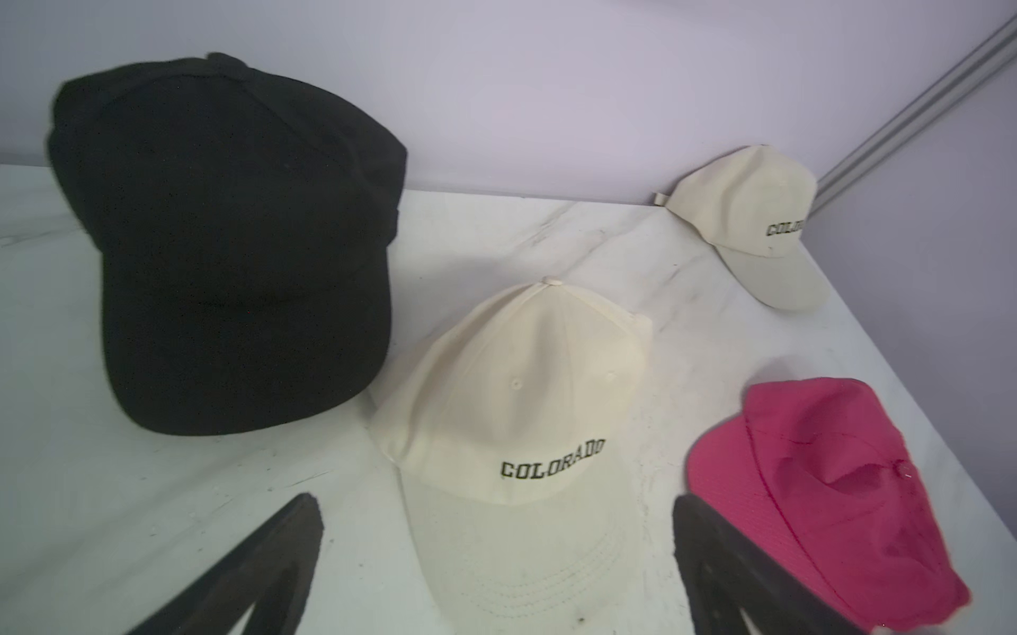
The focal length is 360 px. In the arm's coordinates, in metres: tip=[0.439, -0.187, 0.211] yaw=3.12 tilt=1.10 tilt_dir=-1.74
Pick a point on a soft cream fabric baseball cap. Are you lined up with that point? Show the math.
Soft cream fabric baseball cap: at (503, 406)
Where the gripper would land if it went straight down: (424, 555)
Offset right in the image ≈ 0.032 m
Offset up in the image ≈ 0.070 m
Image right, in the arm's axes = (cos(yaw), sin(yaw)) = (cos(3.12), sin(3.12)) = (-1.000, 0.022)
Image up, in the arm's axes = (-sin(yaw), cos(yaw)) = (-0.022, -1.000)
Move = offset right × image right + offset up × image up = 0.032 × (-1.000, 0.022) + 0.070 × (-0.022, -1.000) = (-0.034, -0.069) m
Target = tip + move = (0.439, -0.187) + (-0.034, -0.069) = (0.405, -0.256) m
Length of the move = √((-0.034)² + (-0.069)²) = 0.077 m
Lined up (within 0.02 m)? 0.077 ≥ 0.02, so no
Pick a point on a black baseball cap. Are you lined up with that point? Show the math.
Black baseball cap: at (231, 179)
Where the gripper would land if it went straight down: (424, 555)
Offset right in the image ≈ -0.142 m
Offset up in the image ≈ 0.161 m
Image right, in the arm's axes = (cos(yaw), sin(yaw)) = (cos(3.12), sin(3.12)) = (-1.000, 0.022)
Image up, in the arm's axes = (-sin(yaw), cos(yaw)) = (-0.022, -1.000)
Move = offset right × image right + offset up × image up = -0.142 × (-1.000, 0.022) + 0.161 × (-0.022, -1.000) = (0.138, -0.164) m
Target = tip + move = (0.439, -0.187) + (0.138, -0.164) = (0.577, -0.351) m
Length of the move = √(0.138² + (-0.164)²) = 0.214 m
Lined up (within 0.02 m)? 0.214 ≥ 0.02, so no
